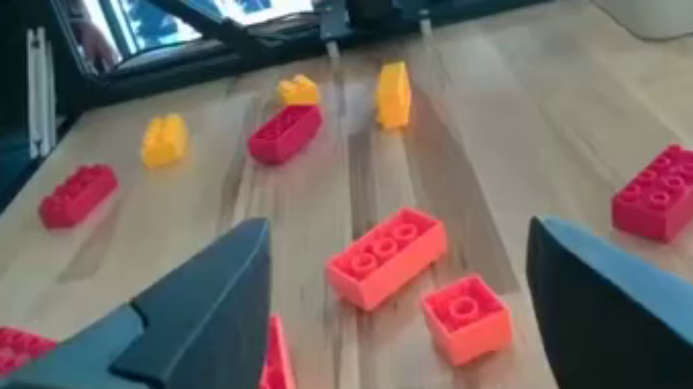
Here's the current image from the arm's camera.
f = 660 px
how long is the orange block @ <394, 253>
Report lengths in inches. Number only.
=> 2.7
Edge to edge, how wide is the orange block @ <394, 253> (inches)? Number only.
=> 1.4
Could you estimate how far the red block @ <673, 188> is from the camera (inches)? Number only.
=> 14.0
